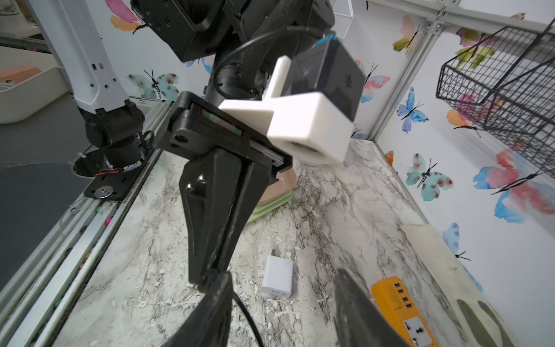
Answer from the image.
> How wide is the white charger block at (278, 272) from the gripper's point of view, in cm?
5 cm
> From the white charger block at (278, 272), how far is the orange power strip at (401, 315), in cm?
21 cm
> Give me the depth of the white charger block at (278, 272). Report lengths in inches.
13 in
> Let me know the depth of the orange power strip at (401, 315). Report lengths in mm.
320 mm
